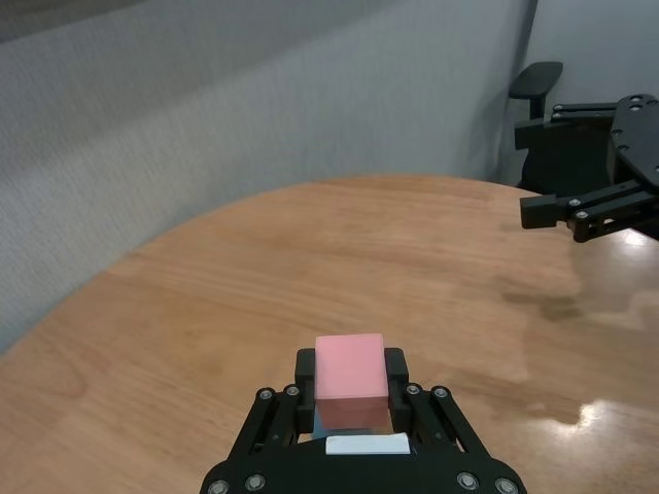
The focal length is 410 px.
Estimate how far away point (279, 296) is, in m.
0.344
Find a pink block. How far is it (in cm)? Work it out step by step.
Location: (351, 371)
Edge pixels: (351, 336), (351, 427)
Apparent size = 427 - 336 = 91 px
Real size ≈ 3.9 cm
Depth = focal length × real size / apparent size = 410 × 3.9 / 91 = 17.6 cm
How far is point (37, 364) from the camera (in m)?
0.330
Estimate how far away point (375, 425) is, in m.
0.176
